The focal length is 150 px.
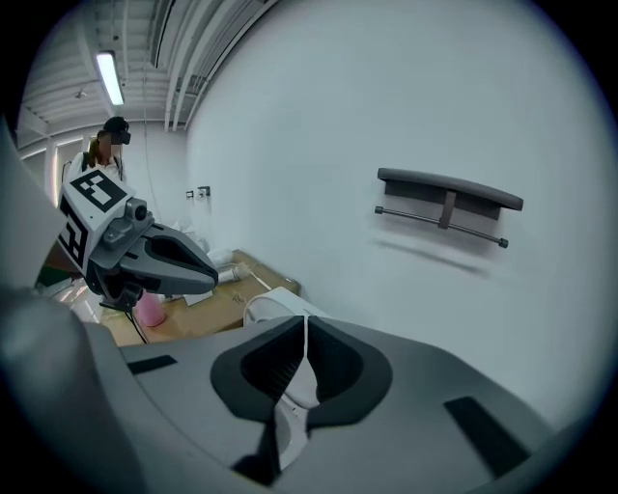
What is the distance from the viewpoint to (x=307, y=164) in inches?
18.96

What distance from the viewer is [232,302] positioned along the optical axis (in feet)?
1.66

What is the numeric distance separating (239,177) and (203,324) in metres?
0.82

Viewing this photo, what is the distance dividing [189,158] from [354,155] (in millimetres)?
3236

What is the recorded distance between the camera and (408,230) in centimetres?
32.4

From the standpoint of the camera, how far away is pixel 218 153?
1027 mm

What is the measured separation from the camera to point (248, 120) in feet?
2.19

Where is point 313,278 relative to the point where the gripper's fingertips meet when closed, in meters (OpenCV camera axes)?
(0.033, 0.084, 0.469)

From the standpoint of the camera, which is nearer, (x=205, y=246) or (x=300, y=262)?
(x=300, y=262)

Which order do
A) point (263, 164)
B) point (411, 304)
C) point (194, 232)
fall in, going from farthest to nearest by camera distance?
point (194, 232)
point (263, 164)
point (411, 304)

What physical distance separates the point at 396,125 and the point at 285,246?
58.6cm

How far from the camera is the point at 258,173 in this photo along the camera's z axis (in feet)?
2.24

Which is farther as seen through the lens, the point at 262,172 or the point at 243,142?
the point at 243,142

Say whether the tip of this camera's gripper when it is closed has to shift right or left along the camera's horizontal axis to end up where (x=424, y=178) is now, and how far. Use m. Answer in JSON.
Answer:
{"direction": "right", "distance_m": 0.221}

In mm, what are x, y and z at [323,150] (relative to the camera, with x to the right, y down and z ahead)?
(56, -310, 427)

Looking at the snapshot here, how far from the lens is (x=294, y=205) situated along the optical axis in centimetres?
56.1

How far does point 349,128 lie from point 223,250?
82.9 cm

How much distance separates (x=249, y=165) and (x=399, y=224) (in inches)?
30.89

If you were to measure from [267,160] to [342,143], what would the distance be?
0.38 metres

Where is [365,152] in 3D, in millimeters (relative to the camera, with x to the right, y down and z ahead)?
(163, -254, 349)

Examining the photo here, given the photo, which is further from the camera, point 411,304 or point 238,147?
point 238,147

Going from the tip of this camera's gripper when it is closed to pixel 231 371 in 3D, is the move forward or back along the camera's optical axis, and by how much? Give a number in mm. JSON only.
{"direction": "back", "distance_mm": 66}

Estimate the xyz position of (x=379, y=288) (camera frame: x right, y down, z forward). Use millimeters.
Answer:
(218, 132, 403)

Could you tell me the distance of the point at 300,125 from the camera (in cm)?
46.1

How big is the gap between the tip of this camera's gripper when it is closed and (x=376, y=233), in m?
0.35

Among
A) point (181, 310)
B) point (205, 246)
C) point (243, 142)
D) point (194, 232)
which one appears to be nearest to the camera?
point (181, 310)

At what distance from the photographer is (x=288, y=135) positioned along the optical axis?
50.8 centimetres
